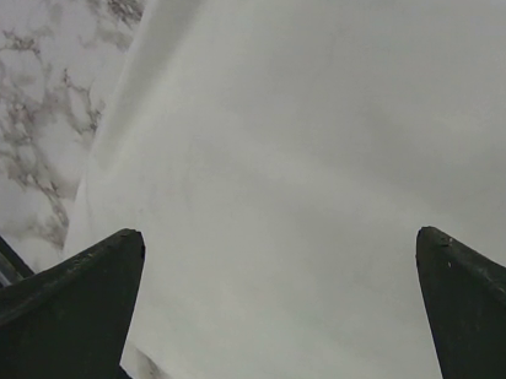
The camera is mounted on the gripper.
Q: Give me the range from the camera to the fabric at <371, 61>. [millimetres] Tell me briefly.
A: Approximately 295 mm.
Q: Tell me whether the fabric at <371, 61> sits left of the fingers. Answer yes or no.
A: no
